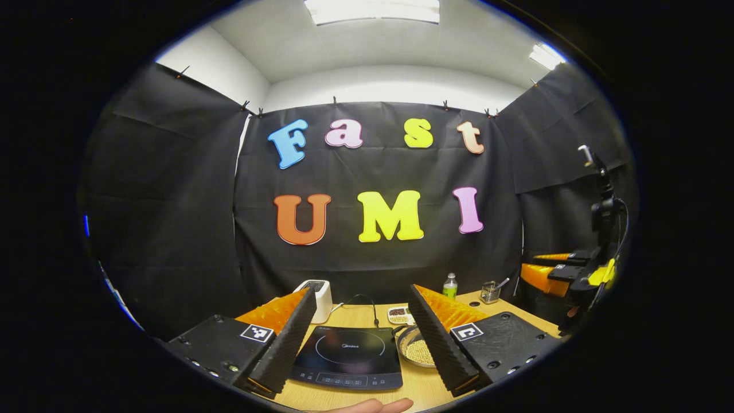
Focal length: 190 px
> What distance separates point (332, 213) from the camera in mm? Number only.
955
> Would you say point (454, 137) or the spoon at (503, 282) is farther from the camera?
point (454, 137)
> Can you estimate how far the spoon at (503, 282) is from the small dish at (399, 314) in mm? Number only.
503
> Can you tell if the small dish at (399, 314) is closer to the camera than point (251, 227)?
yes
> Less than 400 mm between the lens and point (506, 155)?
no
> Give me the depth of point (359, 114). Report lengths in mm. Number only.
1047
